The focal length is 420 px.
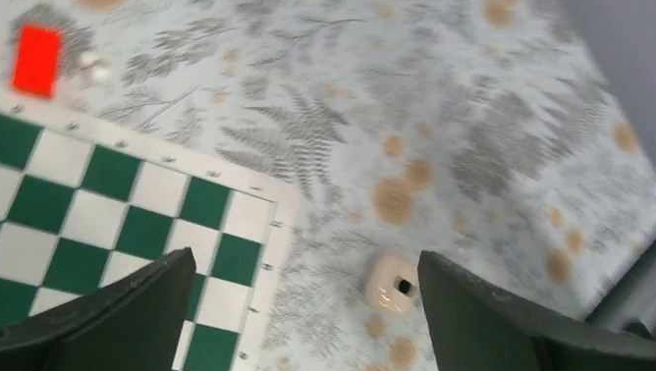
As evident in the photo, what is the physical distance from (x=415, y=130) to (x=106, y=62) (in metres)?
0.290

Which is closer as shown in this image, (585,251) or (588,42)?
(585,251)

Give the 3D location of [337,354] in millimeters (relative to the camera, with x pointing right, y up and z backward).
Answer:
(8, -147, -360)

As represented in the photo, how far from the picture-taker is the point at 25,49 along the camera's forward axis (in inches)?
11.98

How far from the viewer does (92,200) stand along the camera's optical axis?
0.309 meters

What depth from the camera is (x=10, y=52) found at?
307 mm

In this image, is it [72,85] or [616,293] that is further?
[616,293]

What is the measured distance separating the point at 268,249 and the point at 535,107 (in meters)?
0.367

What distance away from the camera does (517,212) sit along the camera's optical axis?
18.54 inches

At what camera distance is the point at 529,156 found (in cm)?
49.5

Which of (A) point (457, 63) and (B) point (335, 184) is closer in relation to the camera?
(B) point (335, 184)

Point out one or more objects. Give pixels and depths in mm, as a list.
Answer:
- red block (35, 59): 305 mm
- case (390, 285): 366 mm

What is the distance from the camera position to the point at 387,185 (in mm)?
413

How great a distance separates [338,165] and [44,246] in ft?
0.805

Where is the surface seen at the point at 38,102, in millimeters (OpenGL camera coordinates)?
(-217, 62, -308)

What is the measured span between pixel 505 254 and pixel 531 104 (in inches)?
7.34

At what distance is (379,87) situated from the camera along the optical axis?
432mm

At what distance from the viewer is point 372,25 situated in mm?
444
